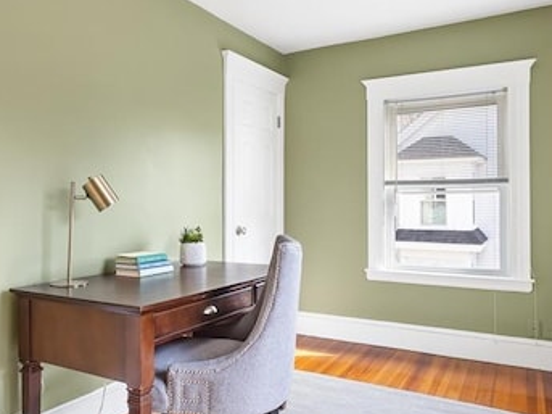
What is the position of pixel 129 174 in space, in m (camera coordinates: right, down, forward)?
(-0.78, -0.17, 2.62)

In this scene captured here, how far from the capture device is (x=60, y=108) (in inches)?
87.0

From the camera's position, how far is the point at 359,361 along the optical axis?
11.5 ft

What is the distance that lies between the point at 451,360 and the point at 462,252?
764 mm

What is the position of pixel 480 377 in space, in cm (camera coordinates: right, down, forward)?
(129, 108, 325)

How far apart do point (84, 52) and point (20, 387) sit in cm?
153

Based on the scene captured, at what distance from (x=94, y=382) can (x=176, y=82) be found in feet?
5.70

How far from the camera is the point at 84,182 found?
2.33 metres

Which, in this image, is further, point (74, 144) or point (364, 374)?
point (364, 374)

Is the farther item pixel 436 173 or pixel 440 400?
pixel 436 173

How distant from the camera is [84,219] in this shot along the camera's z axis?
91.6 inches

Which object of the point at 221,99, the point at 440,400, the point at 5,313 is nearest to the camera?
the point at 5,313

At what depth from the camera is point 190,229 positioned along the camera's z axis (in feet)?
10.1

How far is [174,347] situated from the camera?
203 cm

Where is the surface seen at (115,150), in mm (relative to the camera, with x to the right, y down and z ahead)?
(-830, -288, 2521)

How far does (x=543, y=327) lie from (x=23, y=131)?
3.34 m

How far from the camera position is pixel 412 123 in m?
3.85

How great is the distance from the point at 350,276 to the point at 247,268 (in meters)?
1.55

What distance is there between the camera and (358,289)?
13.1 feet

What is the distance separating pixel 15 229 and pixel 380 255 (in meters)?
2.70

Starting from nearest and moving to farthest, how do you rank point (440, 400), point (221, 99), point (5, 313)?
point (5, 313) < point (440, 400) < point (221, 99)

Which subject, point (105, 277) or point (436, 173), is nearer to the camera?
point (105, 277)

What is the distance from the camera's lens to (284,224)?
167 inches
